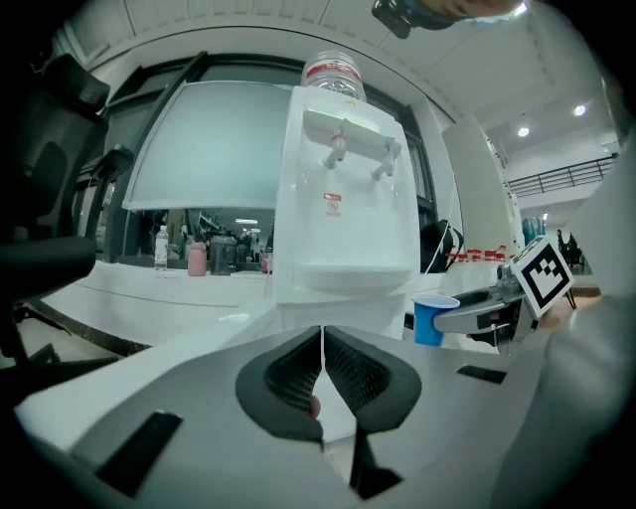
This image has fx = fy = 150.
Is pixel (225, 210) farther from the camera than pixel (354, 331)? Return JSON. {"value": true}
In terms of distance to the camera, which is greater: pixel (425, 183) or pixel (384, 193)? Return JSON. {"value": "pixel (425, 183)"}
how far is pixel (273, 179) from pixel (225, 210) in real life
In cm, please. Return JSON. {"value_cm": 35.2}
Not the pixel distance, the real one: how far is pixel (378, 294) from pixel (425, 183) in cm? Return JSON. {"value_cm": 167.2}
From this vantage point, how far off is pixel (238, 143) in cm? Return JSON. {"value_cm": 78.1}
